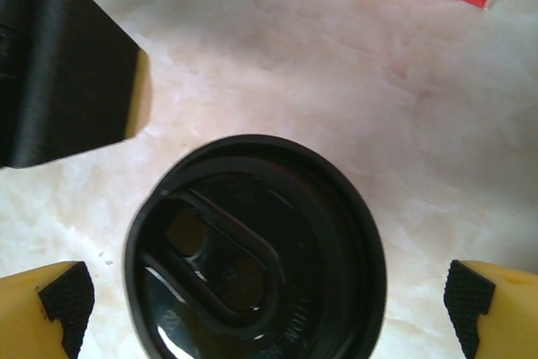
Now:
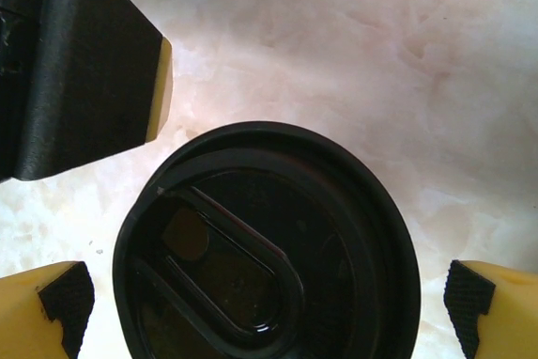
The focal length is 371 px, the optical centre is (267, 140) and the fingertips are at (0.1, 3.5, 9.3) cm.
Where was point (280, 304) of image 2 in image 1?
[265, 289]
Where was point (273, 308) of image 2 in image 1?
[259, 293]
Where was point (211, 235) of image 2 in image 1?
[208, 232]
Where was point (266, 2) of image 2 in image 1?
[263, 30]
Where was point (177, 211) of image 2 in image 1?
[179, 212]
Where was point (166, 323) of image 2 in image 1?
[168, 308]
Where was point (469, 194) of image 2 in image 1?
[452, 203]
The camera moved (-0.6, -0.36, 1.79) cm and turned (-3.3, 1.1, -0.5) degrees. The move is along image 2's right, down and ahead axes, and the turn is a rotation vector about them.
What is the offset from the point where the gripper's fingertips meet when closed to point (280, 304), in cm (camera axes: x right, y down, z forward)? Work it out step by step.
Match in image 1: (265, 289)
Lens distortion: small
With the camera's turn undone = (265, 289) rotated by (3.3, -1.1, 0.5) degrees = (257, 265)
Disparity in y = 265 − 304 = -39 px
Pixels from centre = 265 − 140 = 125 px
Depth = (focal length × move down − pixels from centre × move ahead) / disparity = (371 × (-0.36) − 125 × 1.79) / (-39) = (-133.56 − 223.75) / (-39) = -357.31 / (-39) = 9.2 cm
Right of the camera = (x − centre x) × depth / focal length = (280 − 267) × 9.2 / 371 = 0.3 cm
Down from the camera = (y − centre y) × depth / focal length = (304 − 140) × 9.2 / 371 = 4.1 cm
Offset = (right, down, depth) − fingertips = (0.3, 4.1, 9.2) − (0.1, 3.5, 9.3) = (0.2, 0.6, -0.1) cm
Would the fingertips close on that exact spot? yes
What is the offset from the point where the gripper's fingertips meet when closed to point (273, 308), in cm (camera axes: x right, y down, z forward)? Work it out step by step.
Match in image 1: (259, 293)
Lens distortion: small
With the camera's turn undone = (259, 293) rotated by (3.3, -1.1, 0.5) degrees = (251, 269)
Disparity in y = 269 − 308 = -39 px
Pixels from centre = 269 − 140 = 129 px
Depth = (focal length × move down − pixels from centre × move ahead) / disparity = (371 × (-0.36) − 129 × 1.79) / (-39) = (-133.56 − 230.91) / (-39) = -364.47 / (-39) = 9.3 cm
Right of the camera = (x − centre x) × depth / focal length = (273 − 267) × 9.3 / 371 = 0.2 cm
Down from the camera = (y − centre y) × depth / focal length = (308 − 140) × 9.3 / 371 = 4.2 cm
Offset = (right, down, depth) − fingertips = (0.2, 4.2, 9.3) − (0.1, 3.5, 9.3) = (0.1, 0.7, 0.0) cm
Would the fingertips close on that exact spot? yes
